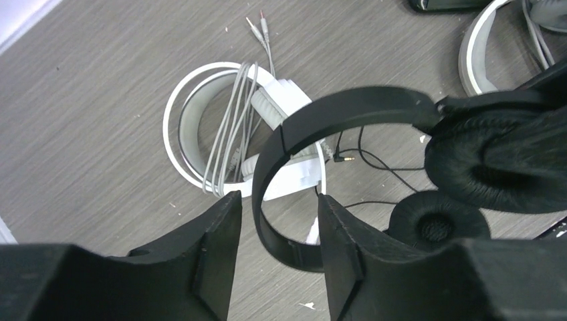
[request] depth from camera for point <476, 148>
A) 25 cm
B) 13 cm
[reply] B)
[request] How far is point <424, 81> from me, looking through this camera?
A) 74 cm
B) 40 cm
[reply] B)
[request] Find the depth of point <308, 185>.
A) 57 cm
B) 33 cm
[reply] B)
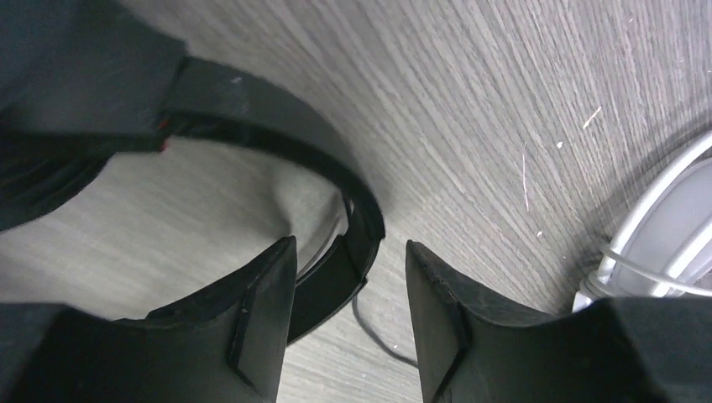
[request] depth from camera for point <655, 74>
A) 34 cm
B) 16 cm
C) 8 cm
[reply] B)
[request] How far is point <282, 325> from me, looking through this camera?
A) 5 cm
B) 12 cm
C) 3 cm
D) 8 cm
[reply] B)
[request] Find the depth of point <313, 201>.
A) 15 cm
B) 27 cm
[reply] A)
